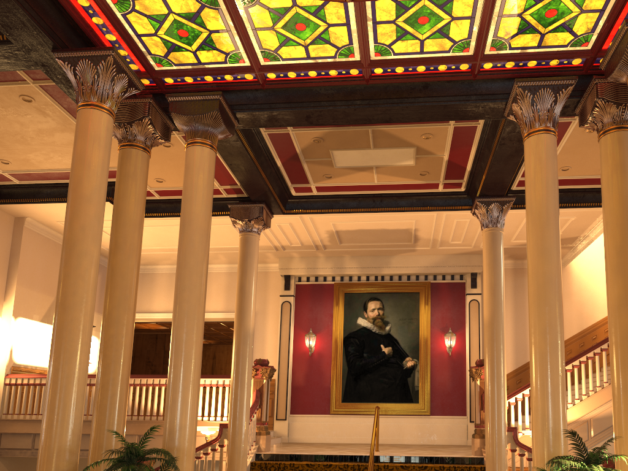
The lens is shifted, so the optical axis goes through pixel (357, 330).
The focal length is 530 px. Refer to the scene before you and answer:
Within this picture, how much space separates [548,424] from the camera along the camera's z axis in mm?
5383

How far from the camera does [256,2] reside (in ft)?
16.9

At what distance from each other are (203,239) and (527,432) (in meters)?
6.11

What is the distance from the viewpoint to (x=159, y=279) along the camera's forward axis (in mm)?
14906

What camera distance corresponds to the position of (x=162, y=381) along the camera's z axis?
413 inches

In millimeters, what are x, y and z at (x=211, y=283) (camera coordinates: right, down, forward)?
(-4024, -1314, 14757)

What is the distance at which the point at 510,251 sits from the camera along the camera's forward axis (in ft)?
43.6

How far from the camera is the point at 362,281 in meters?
14.1

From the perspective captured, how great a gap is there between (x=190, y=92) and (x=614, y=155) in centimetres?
501

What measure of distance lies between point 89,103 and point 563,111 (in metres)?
5.35

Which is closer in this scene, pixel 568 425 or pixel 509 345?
pixel 568 425

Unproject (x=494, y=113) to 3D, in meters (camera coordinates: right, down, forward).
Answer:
(1.65, -2.65, 6.50)

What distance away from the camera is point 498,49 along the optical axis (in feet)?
19.0

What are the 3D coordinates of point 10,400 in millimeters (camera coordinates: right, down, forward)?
(-6925, 1413, 10724)

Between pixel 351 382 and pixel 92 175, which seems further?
pixel 351 382

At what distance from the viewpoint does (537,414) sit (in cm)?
547

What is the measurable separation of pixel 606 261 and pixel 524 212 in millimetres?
5320

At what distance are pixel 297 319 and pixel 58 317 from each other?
358 inches

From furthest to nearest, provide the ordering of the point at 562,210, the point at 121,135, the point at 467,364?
the point at 467,364
the point at 562,210
the point at 121,135

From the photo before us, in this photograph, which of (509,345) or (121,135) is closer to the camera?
(121,135)

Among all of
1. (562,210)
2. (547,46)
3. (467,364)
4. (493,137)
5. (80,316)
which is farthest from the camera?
(467,364)

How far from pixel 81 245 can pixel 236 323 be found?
403 cm

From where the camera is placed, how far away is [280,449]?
424 inches
